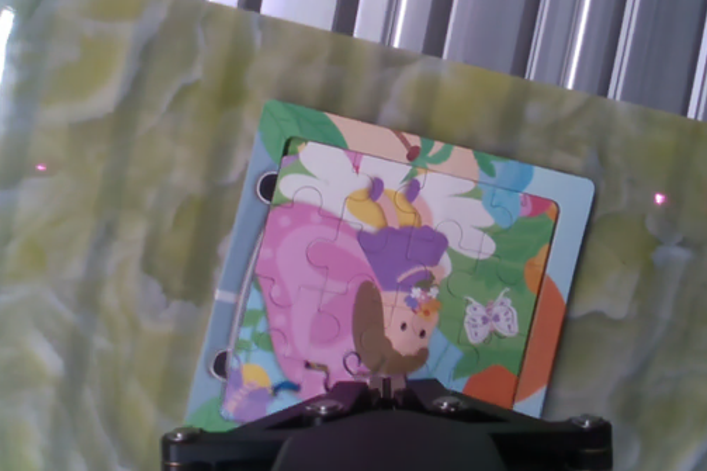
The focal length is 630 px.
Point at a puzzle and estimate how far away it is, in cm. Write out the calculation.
Position in the image: (405, 248)
Opposite edges: (227, 261), (556, 343)
Size in pixels = √((556 − 227)² + (343 − 261)²) = 339 px
Actual size ≈ 14.9 cm
Depth = focal length × actual size / size in pixels = 630 × 14.9 / 339 = 27.7 cm
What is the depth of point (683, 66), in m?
0.29
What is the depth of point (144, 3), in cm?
26.7
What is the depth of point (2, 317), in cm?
26.3
